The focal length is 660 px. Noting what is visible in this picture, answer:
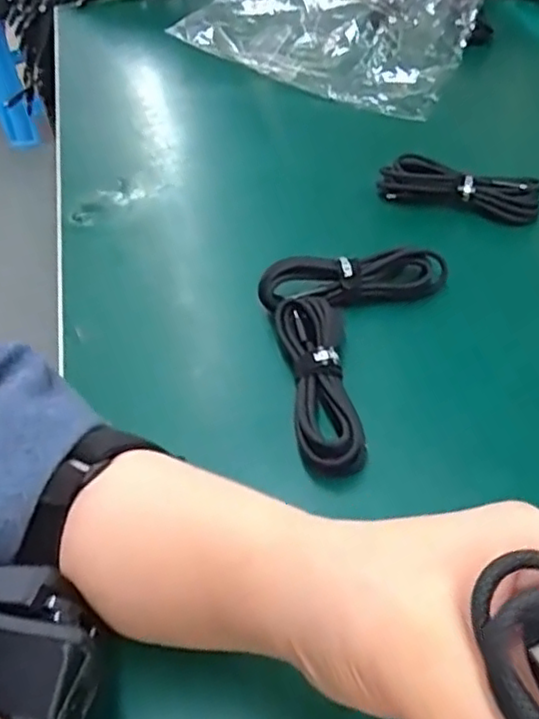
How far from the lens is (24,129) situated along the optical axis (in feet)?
6.81

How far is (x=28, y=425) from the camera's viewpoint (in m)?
0.25

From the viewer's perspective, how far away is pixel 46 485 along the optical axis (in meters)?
0.24

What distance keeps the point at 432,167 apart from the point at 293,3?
0.33m

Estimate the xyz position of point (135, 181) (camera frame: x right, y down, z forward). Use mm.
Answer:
(-107, -144, 532)

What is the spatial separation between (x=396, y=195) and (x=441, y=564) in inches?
13.99

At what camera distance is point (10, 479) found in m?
0.24

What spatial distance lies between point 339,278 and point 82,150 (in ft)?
0.94

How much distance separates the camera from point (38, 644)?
0.22 m

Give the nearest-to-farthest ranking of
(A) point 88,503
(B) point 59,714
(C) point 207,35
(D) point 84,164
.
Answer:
1. (B) point 59,714
2. (A) point 88,503
3. (D) point 84,164
4. (C) point 207,35

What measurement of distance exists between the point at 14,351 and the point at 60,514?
0.08 m

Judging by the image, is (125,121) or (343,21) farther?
(343,21)

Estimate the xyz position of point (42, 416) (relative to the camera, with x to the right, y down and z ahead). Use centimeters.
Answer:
(-8.6, 2.2, 25.7)

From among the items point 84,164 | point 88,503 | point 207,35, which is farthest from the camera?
point 207,35

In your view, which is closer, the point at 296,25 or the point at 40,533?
the point at 40,533

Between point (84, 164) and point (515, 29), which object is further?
point (515, 29)

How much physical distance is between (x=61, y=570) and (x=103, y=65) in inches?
22.89

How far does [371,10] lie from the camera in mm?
654

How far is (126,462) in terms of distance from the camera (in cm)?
24.9

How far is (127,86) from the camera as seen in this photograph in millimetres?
631

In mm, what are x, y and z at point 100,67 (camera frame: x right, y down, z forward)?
(-171, -297, 670)

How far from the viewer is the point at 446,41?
0.61 meters

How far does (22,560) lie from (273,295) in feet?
0.69
